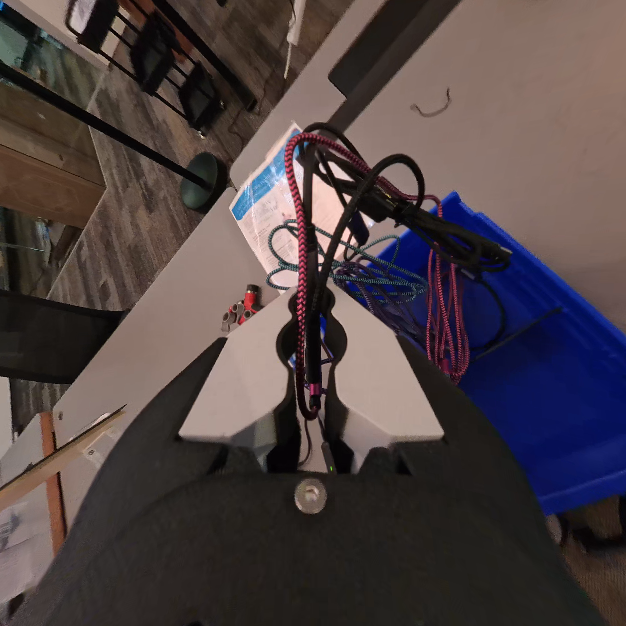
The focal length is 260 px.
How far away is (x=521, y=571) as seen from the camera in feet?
0.133

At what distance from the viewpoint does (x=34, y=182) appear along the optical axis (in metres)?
2.237

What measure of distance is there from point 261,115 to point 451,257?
1823mm

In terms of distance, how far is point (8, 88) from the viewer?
94.66 inches

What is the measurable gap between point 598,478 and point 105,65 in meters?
4.453

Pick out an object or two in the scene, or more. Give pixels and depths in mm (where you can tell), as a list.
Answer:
- blue bin (542, 372): 295 mm
- black cable (336, 236)
- pink-and-black braided cable (298, 210)

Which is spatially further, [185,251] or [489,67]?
[185,251]

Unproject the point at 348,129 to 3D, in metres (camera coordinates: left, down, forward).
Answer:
(-0.060, -0.313, 0.448)

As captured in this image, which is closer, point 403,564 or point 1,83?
point 403,564

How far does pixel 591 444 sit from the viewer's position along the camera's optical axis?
0.875 ft

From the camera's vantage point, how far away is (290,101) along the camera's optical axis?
1.705ft

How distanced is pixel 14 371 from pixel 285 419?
155.2cm

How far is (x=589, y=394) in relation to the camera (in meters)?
0.273

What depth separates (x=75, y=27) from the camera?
3.906ft

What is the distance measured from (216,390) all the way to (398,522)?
53mm

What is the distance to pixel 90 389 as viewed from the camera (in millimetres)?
914

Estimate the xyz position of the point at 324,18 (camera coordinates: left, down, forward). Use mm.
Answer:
(-58, -1531, 1365)

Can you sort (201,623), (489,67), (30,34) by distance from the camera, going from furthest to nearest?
(30,34)
(489,67)
(201,623)
